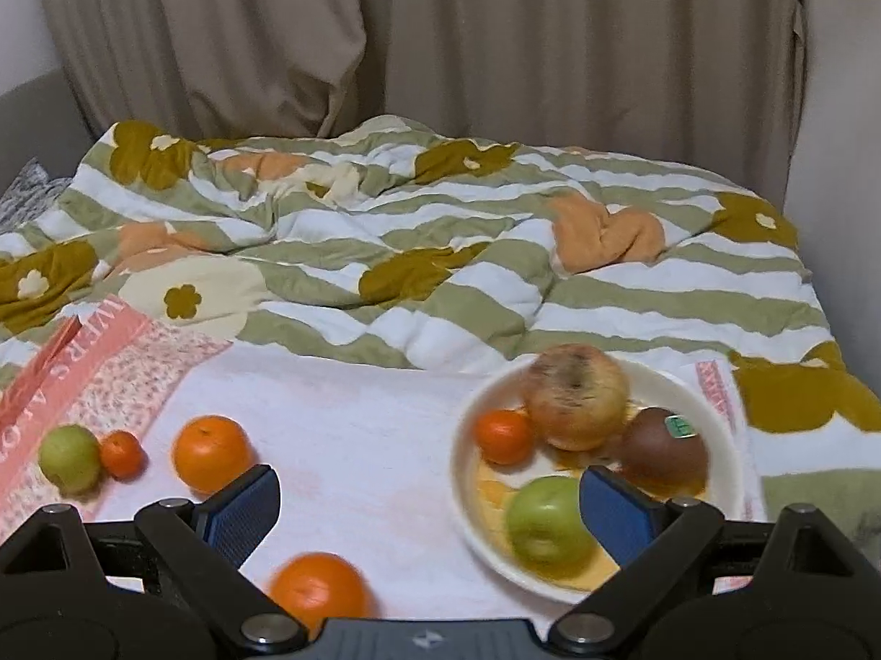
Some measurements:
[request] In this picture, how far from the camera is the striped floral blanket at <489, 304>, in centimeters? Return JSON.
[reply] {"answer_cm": 74.8}
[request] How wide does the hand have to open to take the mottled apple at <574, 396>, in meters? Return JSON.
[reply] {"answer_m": 0.072}
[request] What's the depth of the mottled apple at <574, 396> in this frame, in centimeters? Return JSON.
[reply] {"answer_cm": 33.4}
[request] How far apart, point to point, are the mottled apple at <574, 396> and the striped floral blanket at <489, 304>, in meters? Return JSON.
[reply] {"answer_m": 0.423}
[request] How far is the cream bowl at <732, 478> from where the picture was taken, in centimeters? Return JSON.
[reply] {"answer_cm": 30.7}
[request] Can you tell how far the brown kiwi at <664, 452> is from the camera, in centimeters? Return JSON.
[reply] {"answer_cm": 31.8}
